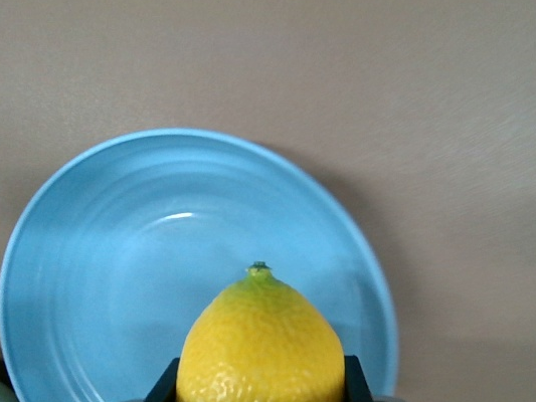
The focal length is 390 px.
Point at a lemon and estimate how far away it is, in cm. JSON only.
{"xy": [260, 374], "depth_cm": 11.7}
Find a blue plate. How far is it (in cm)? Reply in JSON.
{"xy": [155, 218], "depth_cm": 20.2}
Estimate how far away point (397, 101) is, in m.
0.177
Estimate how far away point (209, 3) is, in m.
0.186
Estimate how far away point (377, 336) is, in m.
0.180
